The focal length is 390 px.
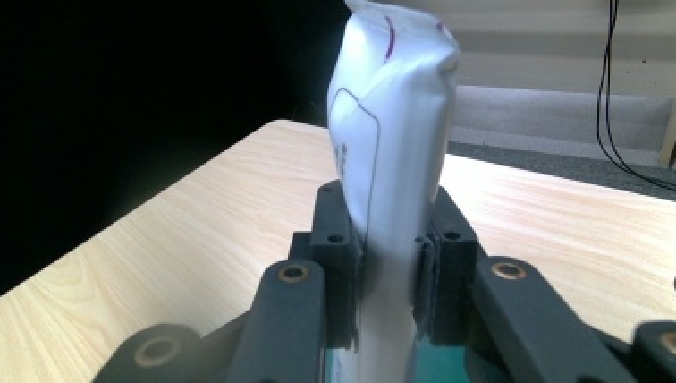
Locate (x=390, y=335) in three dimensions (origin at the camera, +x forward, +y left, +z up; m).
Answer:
(0.090, -0.012, -0.033)

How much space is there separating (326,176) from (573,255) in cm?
26.7

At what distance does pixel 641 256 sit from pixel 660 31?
1.11m

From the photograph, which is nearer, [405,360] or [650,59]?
[405,360]

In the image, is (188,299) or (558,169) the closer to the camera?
(188,299)

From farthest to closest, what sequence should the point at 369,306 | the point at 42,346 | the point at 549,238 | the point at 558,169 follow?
the point at 558,169
the point at 42,346
the point at 549,238
the point at 369,306

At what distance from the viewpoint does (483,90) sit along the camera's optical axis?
60.24 inches

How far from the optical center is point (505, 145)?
1.59 metres

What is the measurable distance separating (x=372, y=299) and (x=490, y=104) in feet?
5.35

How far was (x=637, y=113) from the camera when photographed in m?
1.23

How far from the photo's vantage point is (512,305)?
2.40 inches

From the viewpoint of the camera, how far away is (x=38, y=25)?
3.136ft

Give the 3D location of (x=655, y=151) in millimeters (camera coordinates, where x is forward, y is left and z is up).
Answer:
(1263, -1053, 134)

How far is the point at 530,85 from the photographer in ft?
4.37

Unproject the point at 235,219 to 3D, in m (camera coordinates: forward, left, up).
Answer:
(0.439, 0.115, -0.031)

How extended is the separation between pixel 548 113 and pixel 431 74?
159.8 centimetres

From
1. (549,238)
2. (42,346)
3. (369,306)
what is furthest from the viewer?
(42,346)

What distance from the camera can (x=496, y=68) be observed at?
1.37m

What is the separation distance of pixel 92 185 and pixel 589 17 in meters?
1.53

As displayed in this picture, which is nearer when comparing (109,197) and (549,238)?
(549,238)

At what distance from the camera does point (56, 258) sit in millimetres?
1125

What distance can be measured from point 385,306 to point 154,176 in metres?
1.32

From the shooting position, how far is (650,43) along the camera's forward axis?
1.06m
